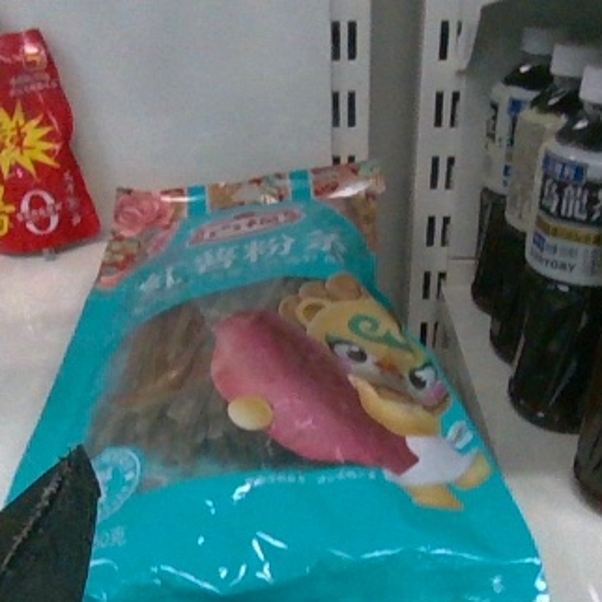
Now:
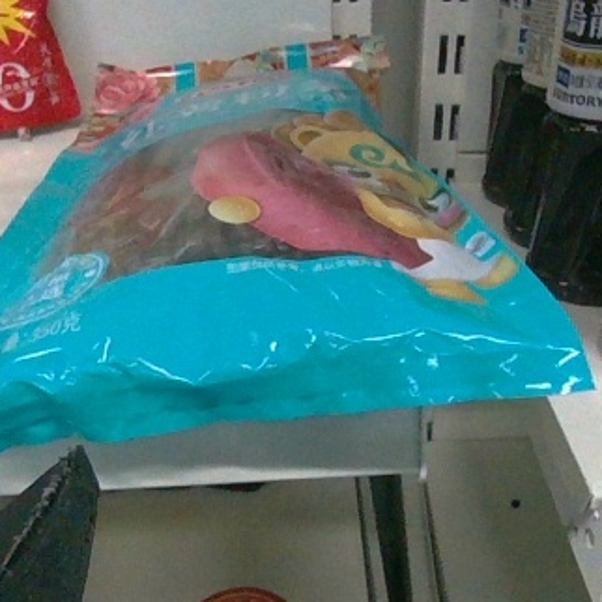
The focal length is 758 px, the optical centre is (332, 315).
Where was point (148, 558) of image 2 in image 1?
out of view
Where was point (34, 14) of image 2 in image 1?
[58, 146]
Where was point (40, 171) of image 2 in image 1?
[68, 304]
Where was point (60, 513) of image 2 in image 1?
on the gripper
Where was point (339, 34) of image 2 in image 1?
[338, 156]
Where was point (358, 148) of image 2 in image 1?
[355, 320]
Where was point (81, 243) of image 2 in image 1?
[117, 428]
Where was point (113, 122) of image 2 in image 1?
[131, 249]
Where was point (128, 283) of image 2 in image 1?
[162, 494]
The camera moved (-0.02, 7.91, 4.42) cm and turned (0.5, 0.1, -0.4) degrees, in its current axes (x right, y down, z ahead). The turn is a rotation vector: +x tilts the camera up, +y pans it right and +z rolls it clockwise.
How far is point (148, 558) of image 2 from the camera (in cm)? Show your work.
Same point in image 1: out of view, so can't triangulate
Depth by eye: about 57.9 cm
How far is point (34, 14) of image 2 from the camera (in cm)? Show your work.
Same point in image 1: (58, 146)
Lens distortion: small
Without the rotation = (58, 146) rotated by (-0.5, -0.1, 0.4) degrees = (58, 151)
Disparity in y = 151 - 14 = 137 px
Pixels from centre = 151 - 315 = -164 px
Depth = (focal length * move down - pixels from centre * move ahead) / disparity = (758 * 7.91 - (-164) * 4.42) / 137 = (5995.78 - (-724.88)) / 137 = 6720.66 / 137 = 49.1 cm
